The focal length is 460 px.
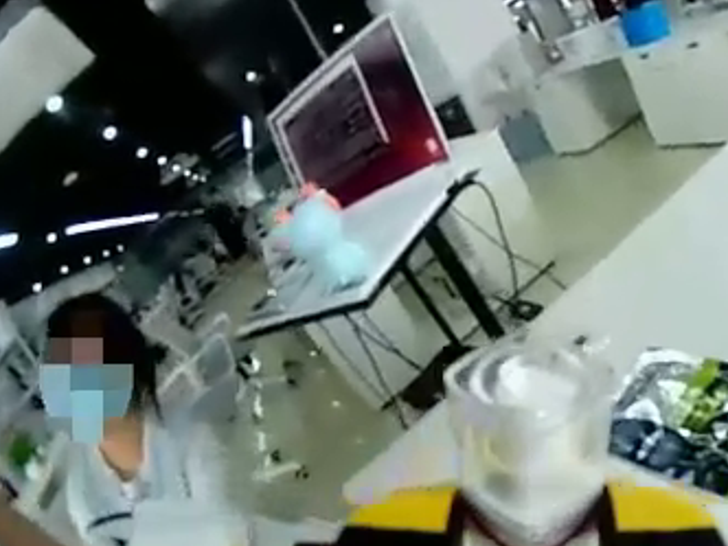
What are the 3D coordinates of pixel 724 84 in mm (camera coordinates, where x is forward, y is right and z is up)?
(1857, 1946, 1142)

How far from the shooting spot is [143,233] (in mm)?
5280

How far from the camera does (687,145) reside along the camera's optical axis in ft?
7.79

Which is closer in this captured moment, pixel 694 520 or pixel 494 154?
pixel 694 520

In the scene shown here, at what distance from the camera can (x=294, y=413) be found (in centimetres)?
257.6

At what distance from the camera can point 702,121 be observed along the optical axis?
84.30 inches

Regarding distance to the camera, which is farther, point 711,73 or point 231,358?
point 231,358

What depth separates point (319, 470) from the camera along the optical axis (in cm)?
195.3

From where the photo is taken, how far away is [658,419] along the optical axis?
292 millimetres

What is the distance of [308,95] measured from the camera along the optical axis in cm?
71.5

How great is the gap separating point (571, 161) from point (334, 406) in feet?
8.72

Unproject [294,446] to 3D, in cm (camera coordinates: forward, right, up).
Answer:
(226.5, -40.6, -87.1)

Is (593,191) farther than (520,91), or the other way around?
(520,91)

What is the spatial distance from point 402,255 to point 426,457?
0.700 feet

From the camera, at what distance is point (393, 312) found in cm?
189.5

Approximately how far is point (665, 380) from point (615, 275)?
0.21 m

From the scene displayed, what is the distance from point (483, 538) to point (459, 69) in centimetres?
463.5

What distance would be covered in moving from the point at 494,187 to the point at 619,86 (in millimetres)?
2280

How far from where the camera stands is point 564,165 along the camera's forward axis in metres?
3.42

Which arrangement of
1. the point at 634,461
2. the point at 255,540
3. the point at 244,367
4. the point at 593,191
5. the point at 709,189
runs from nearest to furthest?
the point at 255,540 → the point at 634,461 → the point at 709,189 → the point at 593,191 → the point at 244,367

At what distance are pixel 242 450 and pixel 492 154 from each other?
2.18 m

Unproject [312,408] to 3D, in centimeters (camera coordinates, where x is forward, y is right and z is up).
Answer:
(249.4, -31.9, -73.9)

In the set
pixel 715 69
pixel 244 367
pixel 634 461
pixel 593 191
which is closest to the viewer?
pixel 634 461
